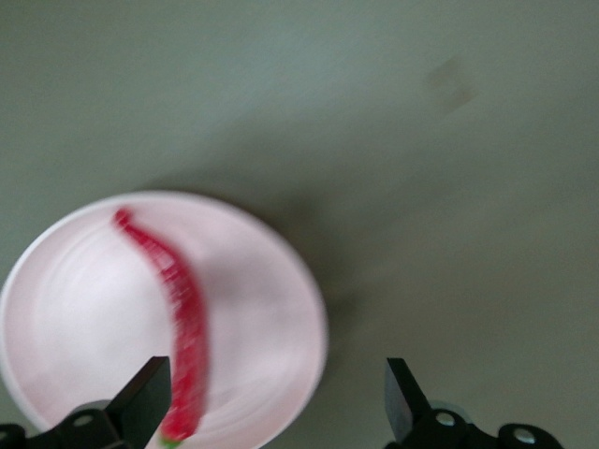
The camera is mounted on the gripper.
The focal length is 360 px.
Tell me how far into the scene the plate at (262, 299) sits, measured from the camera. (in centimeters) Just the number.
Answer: 25.2
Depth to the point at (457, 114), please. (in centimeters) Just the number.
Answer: 23.6
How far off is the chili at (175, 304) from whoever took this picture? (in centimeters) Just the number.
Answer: 24.6
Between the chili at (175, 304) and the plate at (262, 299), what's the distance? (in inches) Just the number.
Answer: 2.3
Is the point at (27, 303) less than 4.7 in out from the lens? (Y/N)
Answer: N
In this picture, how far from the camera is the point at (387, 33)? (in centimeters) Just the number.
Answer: 22.0
